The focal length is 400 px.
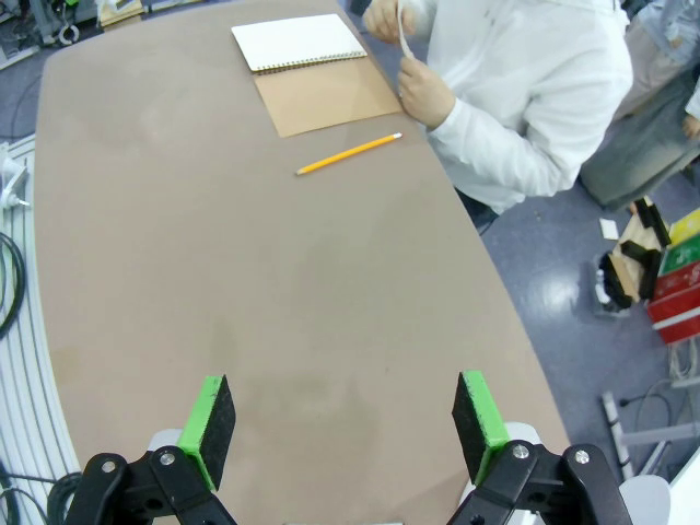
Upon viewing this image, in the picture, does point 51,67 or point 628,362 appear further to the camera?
point 628,362

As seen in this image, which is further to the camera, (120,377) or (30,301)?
(30,301)

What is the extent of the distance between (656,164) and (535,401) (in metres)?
1.64

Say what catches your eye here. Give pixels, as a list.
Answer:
- paper (401, 36)

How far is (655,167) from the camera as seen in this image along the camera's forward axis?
1.43 m

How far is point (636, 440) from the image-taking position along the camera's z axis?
133.3cm

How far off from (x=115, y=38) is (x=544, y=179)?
803 millimetres

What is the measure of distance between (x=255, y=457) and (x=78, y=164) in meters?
0.46

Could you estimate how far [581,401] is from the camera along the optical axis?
4.921 ft

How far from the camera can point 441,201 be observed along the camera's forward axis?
0.56 m

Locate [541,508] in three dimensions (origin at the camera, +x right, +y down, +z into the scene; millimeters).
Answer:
(51, 63, 84)

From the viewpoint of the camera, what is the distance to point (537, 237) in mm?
1734

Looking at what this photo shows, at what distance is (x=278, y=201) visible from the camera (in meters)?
0.50

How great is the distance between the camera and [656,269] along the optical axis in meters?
1.75

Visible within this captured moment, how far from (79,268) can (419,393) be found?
1.478 feet

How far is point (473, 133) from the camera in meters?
0.57

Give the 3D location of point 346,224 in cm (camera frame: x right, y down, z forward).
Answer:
(-0.5, -6.1, 51.1)

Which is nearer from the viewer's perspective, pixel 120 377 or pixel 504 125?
pixel 120 377
